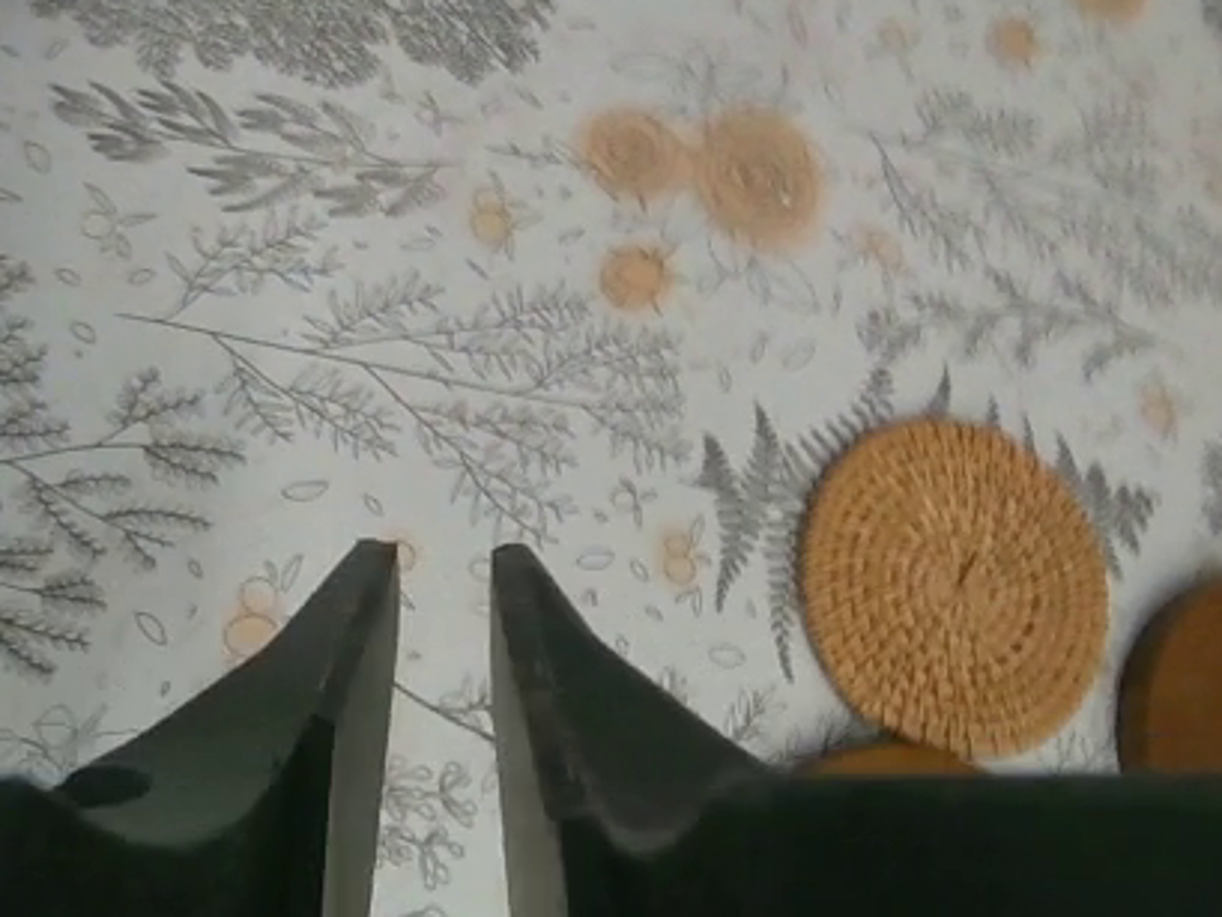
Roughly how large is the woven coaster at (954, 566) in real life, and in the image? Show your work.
Actual size ≈ 9.4 cm
Edge pixels: (954, 422), (954, 751)
Size in pixels = 751 - 422 = 329 px
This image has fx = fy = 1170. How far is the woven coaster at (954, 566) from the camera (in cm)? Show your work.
Depth = focal length · actual size / size in pixels = 1170 · 9.4 / 329 = 33.4 cm
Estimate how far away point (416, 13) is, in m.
0.338
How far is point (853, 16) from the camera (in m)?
0.378
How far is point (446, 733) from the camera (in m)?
0.292
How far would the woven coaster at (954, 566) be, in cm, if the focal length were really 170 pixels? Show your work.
Depth = focal length · actual size / size in pixels = 170 · 9.4 / 329 = 4.9 cm
